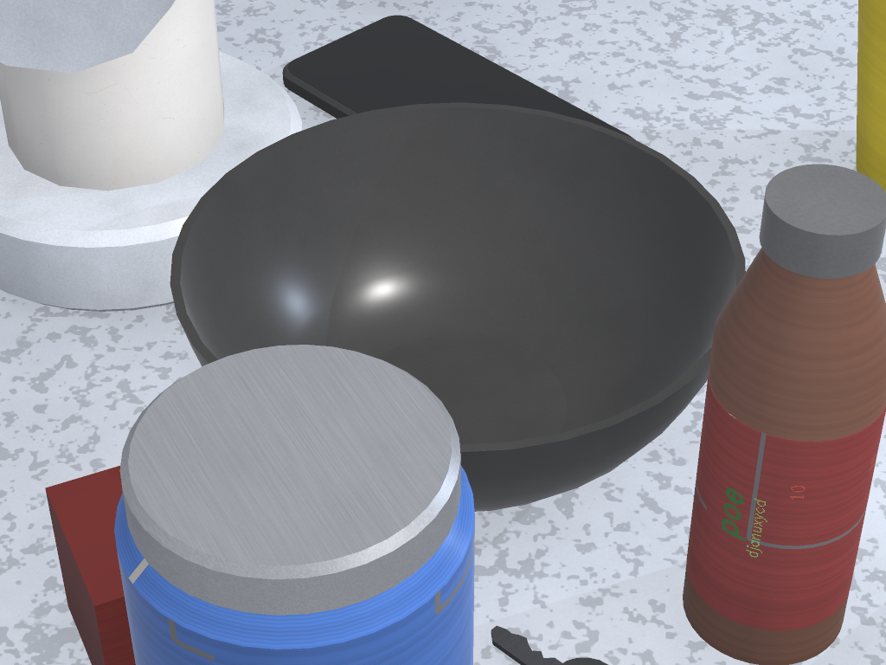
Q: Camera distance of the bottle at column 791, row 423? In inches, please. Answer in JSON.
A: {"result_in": 18.2}
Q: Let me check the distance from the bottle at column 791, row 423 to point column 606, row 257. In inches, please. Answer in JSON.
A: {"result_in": 6.7}
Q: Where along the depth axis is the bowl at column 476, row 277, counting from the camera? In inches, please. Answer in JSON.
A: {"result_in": 25.1}
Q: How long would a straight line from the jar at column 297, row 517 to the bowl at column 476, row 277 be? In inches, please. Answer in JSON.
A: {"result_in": 10.1}
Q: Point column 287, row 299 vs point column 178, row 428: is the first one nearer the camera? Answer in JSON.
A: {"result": false}
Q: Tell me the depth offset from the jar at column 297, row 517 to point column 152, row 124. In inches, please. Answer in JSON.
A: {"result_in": 9.4}
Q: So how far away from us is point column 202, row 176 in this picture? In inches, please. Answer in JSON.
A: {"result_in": 25.5}
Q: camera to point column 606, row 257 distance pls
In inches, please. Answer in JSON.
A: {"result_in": 24.5}
